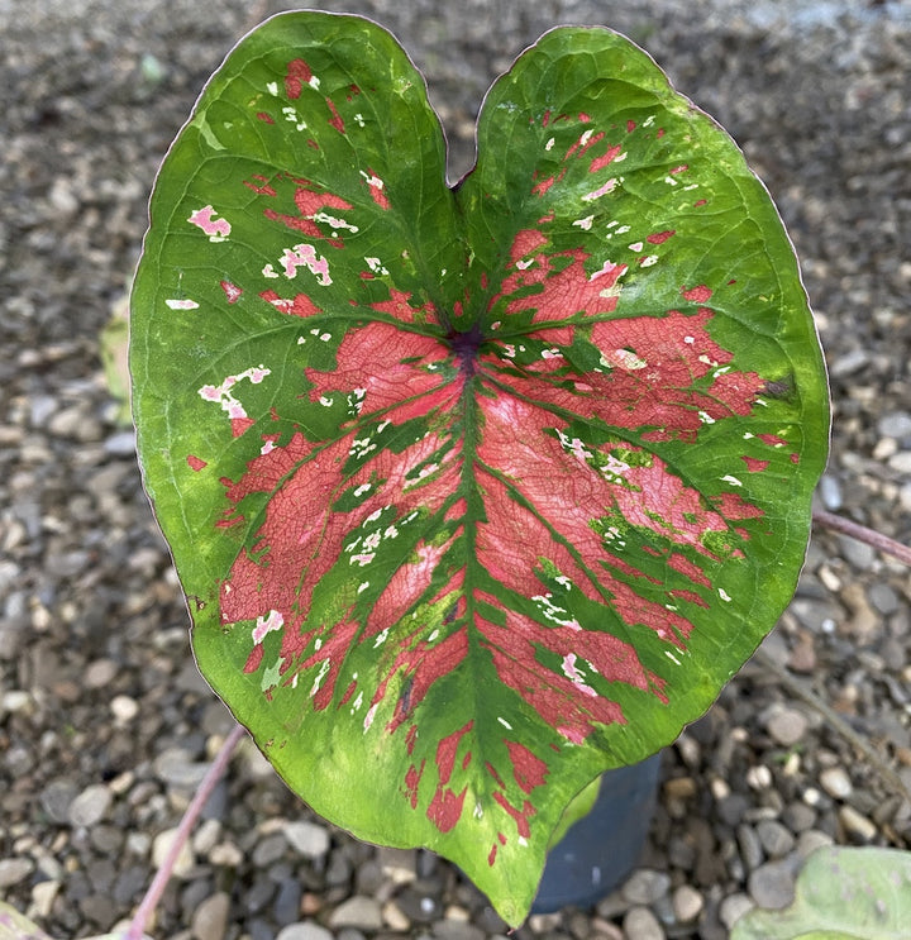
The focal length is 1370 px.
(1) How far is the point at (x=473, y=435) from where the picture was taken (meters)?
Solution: Roughly 0.391 meters
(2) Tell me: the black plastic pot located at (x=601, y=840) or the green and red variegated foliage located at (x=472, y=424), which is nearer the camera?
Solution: The green and red variegated foliage
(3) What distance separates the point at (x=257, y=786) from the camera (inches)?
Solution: Roughly 24.1 inches
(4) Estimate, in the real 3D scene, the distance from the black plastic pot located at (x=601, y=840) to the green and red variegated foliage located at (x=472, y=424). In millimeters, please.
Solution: Roughly 215 millimeters
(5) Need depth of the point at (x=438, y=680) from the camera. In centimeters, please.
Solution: Roughly 40.4 centimeters
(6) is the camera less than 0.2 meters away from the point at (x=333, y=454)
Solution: No
